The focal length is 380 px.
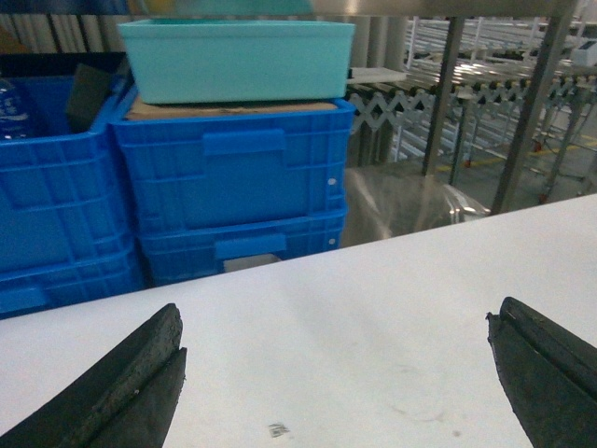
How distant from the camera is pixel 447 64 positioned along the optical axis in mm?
1187

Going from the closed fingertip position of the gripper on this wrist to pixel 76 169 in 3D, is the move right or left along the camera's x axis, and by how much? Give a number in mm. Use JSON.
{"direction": "left", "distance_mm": 263}

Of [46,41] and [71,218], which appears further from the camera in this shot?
[46,41]

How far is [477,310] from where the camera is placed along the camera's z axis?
1.578 ft

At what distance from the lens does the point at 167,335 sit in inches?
3.64

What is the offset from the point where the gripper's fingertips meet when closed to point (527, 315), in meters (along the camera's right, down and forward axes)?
(0.044, -0.003, -0.010)

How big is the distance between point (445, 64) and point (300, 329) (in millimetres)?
1082

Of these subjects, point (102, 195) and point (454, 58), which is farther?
point (454, 58)

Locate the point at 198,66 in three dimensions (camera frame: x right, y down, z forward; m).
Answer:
(-0.148, -0.226, 0.511)

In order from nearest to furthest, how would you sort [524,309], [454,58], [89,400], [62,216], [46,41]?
[89,400] → [524,309] → [62,216] → [454,58] → [46,41]

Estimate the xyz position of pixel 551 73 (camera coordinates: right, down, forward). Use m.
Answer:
(0.612, -0.400, 0.940)

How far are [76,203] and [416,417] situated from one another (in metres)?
0.429

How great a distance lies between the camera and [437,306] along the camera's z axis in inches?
19.14

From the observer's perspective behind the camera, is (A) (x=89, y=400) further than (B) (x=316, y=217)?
No

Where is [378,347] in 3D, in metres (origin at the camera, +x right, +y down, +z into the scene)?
(0.080, 0.130, 0.426)

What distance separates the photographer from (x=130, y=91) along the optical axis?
0.627m

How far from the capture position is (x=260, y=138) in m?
0.488

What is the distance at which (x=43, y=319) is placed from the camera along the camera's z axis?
451 millimetres

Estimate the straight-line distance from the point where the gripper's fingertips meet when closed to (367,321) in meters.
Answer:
0.379

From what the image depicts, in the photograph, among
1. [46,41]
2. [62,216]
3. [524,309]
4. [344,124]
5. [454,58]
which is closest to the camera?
[524,309]

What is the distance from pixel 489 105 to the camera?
1659 millimetres

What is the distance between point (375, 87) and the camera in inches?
56.76

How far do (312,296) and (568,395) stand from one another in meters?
0.435

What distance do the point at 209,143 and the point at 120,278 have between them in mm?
215

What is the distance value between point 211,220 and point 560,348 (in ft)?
1.637

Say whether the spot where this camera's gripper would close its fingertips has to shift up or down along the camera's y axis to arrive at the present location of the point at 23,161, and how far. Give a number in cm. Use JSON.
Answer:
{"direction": "up", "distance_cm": 9.7}

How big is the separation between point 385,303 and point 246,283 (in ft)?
0.621
